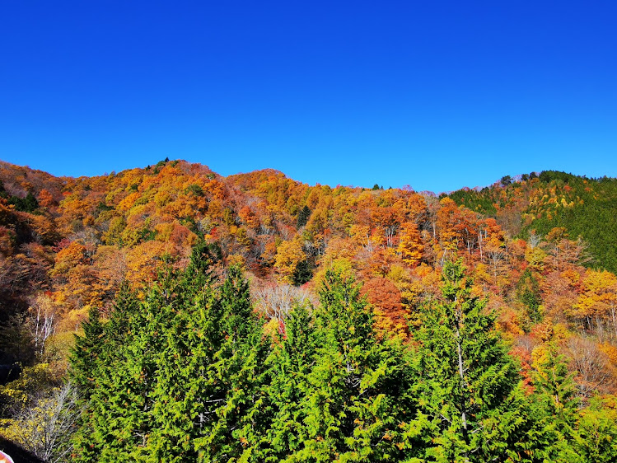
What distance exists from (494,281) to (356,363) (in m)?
42.2

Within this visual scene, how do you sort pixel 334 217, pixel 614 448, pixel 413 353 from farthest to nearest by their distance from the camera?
pixel 334 217 > pixel 413 353 > pixel 614 448

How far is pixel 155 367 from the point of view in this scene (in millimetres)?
15892

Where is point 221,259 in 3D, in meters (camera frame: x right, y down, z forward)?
(-11.61, 3.79, 47.42)

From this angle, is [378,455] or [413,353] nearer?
[378,455]

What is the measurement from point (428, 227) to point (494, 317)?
44.9 metres

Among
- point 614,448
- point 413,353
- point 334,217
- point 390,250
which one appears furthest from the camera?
point 334,217

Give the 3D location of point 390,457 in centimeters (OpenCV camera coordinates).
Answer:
(315, 865, 1361)

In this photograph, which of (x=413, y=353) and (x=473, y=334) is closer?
(x=473, y=334)

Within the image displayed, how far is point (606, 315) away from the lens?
4338 cm

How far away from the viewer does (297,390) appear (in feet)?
47.2

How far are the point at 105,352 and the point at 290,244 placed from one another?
111 ft

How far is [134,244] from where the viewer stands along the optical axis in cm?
4878

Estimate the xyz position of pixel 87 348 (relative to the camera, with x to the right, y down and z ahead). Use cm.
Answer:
(-1330, 703, 2149)

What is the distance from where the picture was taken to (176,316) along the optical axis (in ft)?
53.8

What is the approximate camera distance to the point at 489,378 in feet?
42.6

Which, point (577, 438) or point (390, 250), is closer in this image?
point (577, 438)

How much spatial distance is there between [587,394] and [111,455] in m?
34.7

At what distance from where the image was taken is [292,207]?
7226 cm

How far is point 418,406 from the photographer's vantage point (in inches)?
628

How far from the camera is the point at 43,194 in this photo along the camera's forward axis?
64.3 metres

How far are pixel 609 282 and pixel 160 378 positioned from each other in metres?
51.6

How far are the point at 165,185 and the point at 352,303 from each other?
204 ft
